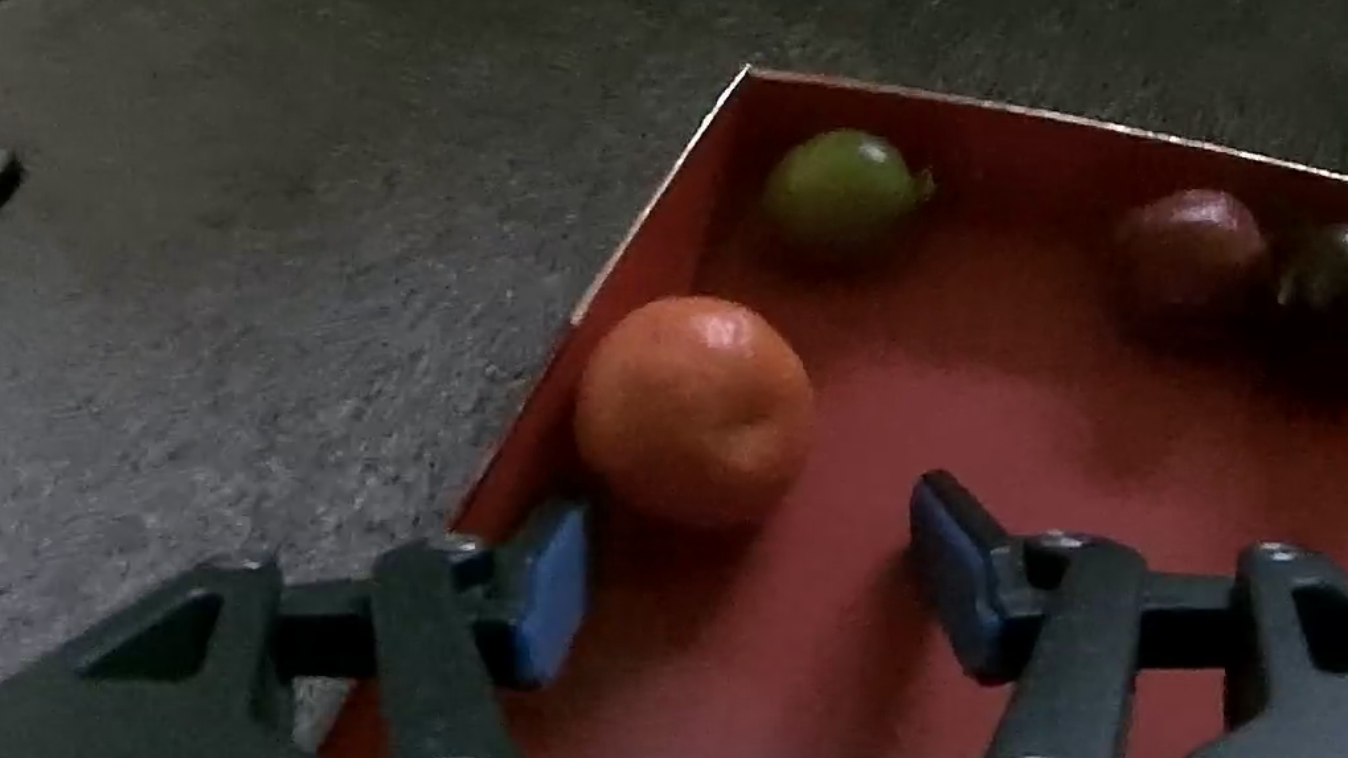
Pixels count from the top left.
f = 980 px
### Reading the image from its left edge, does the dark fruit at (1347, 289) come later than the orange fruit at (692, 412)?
yes

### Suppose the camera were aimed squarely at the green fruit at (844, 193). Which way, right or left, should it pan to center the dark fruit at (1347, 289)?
right

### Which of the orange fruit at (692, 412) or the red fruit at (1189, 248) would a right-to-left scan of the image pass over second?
the orange fruit

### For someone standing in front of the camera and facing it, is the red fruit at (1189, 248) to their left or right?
left

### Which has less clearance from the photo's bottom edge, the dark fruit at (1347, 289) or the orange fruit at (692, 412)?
the orange fruit

